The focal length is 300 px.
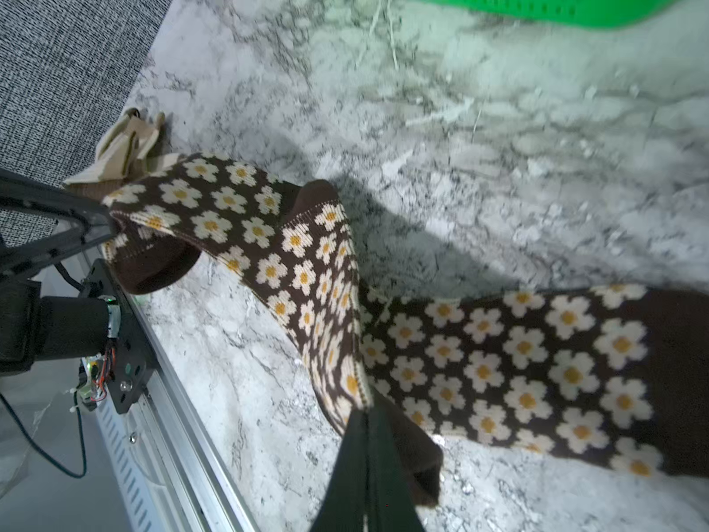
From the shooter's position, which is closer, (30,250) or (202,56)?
(30,250)

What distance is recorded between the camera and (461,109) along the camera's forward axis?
201 mm

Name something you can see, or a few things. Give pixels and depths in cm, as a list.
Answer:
- cream sock [126, 139]: 38.2 cm

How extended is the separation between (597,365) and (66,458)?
56.4cm

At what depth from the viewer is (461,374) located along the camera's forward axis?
169mm

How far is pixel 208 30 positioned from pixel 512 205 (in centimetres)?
44.3

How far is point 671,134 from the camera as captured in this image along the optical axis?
142 millimetres

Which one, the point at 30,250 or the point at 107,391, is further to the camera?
the point at 107,391

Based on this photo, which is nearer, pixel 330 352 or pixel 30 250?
pixel 330 352

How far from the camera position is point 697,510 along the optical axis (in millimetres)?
121

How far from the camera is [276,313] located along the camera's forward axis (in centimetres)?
17.8

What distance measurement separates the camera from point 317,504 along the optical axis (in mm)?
209

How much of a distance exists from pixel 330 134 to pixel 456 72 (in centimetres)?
11.0

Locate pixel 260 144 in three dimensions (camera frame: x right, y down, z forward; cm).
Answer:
(-9.4, -11.5, 30.2)

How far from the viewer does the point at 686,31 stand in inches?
5.65

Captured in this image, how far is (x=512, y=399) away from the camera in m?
0.156

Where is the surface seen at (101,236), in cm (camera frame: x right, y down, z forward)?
(-13.4, -1.5, 16.4)

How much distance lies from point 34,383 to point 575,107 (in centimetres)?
72.6
